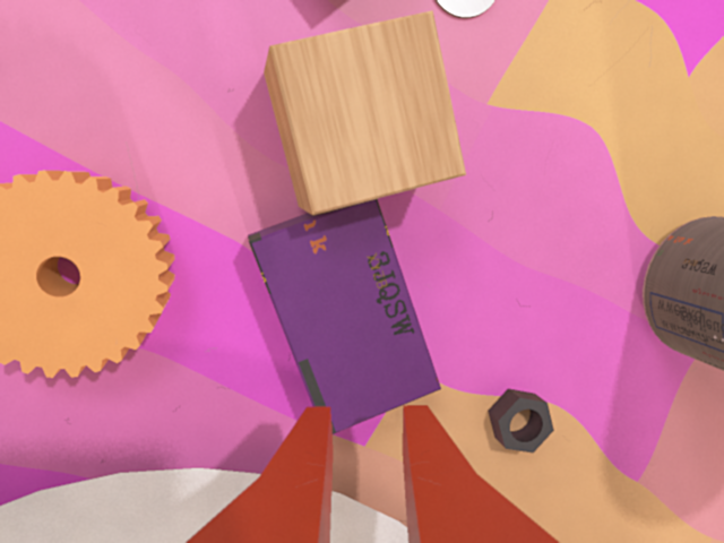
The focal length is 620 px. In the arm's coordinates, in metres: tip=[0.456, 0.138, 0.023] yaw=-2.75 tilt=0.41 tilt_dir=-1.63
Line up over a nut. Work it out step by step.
Nut: at (529, 430)
Going straight down, the gripper lands at: (350, 393)
Gap right in the picture ≈ 0.069 m
Gap up in the picture ≈ -0.026 m
Picture right, in the arm's axes = (cos(yaw), sin(yaw)) = (cos(-2.75), sin(-2.75)) = (-0.924, -0.382)
Picture up, in the arm's axes = (-sin(yaw), cos(yaw)) = (0.382, -0.924)
Move = gap right * picture right + gap up * picture up = 0.069 * (-0.924, -0.382) + (-0.026) * (0.382, -0.924) = (-0.074, -0.002) m
Goal = tip + move = (0.456, 0.138) + (-0.074, -0.002) = (0.382, 0.136) m
Distance to move = sqrt((-0.074)^2 + (-0.002)^2) = 0.074 m
Lined up before moving (within 0.02 m)? 0.074 >= 0.02, so no
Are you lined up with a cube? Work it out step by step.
Cube: at (364, 112)
Going straight down, the gripper lands at: (350, 393)
Gap right in the picture ≈ 0.001 m
Gap up in the picture ≈ 0.083 m
Picture right, in the arm's axes = (cos(yaw), sin(yaw)) = (cos(-2.75), sin(-2.75)) = (-0.924, -0.382)
Picture up, in the arm's axes = (-sin(yaw), cos(yaw)) = (0.382, -0.924)
Move = gap right * picture right + gap up * picture up = 0.001 * (-0.924, -0.382) + 0.083 * (0.382, -0.924) = (0.031, -0.077) m
Goal = tip + move = (0.456, 0.138) + (0.031, -0.077) = (0.487, 0.061) m
Distance to move = sqrt(0.031^2 + (-0.077)^2) = 0.083 m
Lined up (within 0.02 m)? 0.083 >= 0.02, so no
